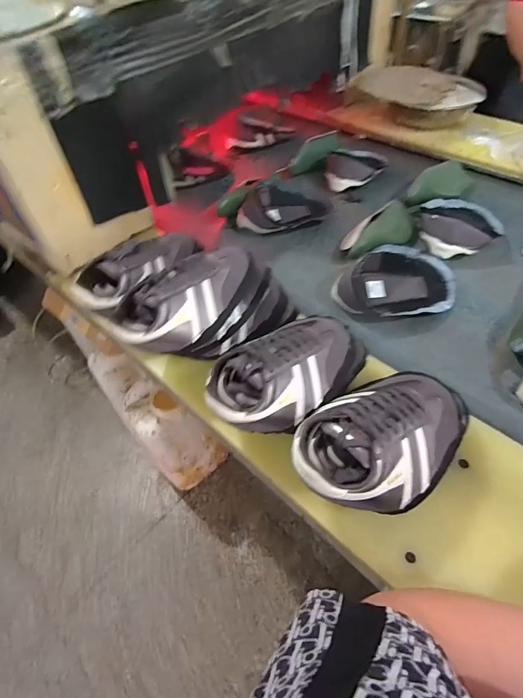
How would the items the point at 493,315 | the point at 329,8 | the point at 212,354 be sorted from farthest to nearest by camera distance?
the point at 329,8 → the point at 493,315 → the point at 212,354

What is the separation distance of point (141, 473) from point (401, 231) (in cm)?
110.7

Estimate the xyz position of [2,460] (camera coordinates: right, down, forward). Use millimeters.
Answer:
(-905, 387, 1322)

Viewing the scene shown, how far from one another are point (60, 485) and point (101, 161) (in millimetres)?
1045

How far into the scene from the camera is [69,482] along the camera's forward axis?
128.3 centimetres

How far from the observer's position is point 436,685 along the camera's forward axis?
202 millimetres

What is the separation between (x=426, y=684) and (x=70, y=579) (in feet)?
3.99

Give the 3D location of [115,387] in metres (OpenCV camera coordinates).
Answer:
(-0.395, 0.105, 1.027)

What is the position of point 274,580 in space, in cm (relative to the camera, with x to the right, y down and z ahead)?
(3.6, 66.1, 109.4)

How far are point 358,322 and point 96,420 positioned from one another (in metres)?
1.07

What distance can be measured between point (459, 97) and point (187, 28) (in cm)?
86.3

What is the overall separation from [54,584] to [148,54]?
1.35m

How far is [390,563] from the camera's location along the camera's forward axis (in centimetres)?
46.1

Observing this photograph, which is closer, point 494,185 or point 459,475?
point 459,475

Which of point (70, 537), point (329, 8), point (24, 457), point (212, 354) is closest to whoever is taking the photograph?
point (212, 354)

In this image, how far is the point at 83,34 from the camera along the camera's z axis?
621 millimetres

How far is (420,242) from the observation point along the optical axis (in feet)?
2.95

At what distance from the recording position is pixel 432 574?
1.479 ft

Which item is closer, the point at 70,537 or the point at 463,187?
the point at 463,187

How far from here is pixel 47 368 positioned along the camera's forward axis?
1.51 metres

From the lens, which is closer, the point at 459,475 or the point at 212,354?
the point at 459,475

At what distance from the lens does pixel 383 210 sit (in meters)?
0.89

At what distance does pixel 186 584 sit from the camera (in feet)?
3.61
